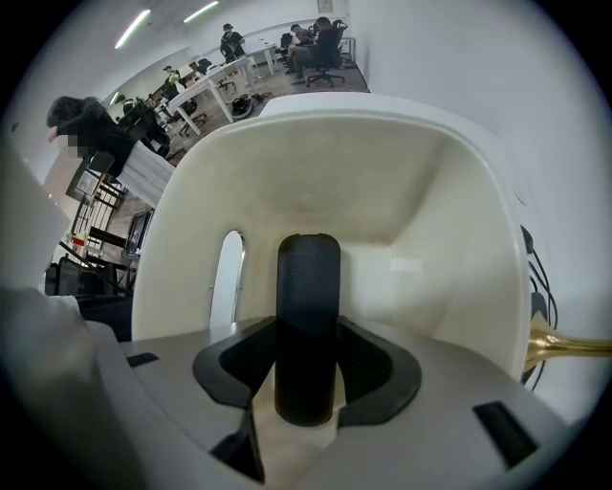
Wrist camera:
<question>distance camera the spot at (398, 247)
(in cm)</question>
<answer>10.1 cm</answer>
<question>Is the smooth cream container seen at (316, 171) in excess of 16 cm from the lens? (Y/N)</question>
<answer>N</answer>
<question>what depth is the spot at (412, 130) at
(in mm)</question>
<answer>40 mm</answer>
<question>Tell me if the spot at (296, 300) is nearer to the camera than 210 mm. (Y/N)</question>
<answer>Y</answer>
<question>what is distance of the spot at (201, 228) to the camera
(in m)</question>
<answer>0.068 m</answer>
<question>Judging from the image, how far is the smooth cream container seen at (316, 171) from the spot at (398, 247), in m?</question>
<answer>0.083 m</answer>
